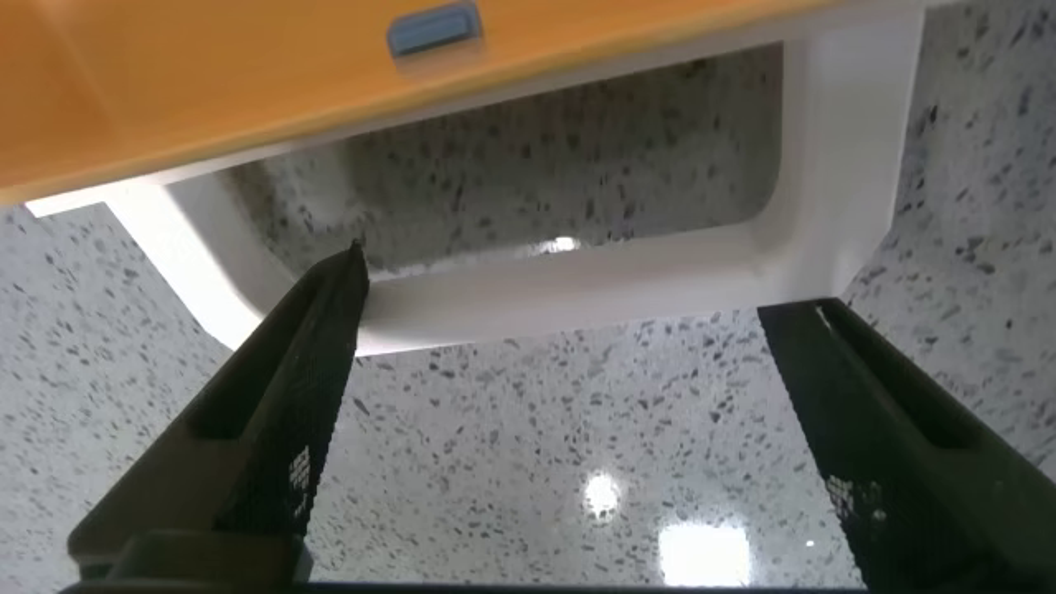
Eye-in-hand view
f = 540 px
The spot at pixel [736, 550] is 0.0cm above the floor.
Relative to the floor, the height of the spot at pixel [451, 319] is 2.7cm.
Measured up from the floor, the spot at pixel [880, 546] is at 7.0cm.
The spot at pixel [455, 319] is 2.7cm above the floor.
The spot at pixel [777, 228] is 2.4cm above the floor.
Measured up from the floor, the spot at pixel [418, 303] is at 2.5cm.
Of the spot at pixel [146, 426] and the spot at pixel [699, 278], the spot at pixel [146, 426] is lower.
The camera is 12.5cm above the floor.
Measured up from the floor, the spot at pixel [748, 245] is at 2.4cm.
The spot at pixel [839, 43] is 2.7cm above the floor.
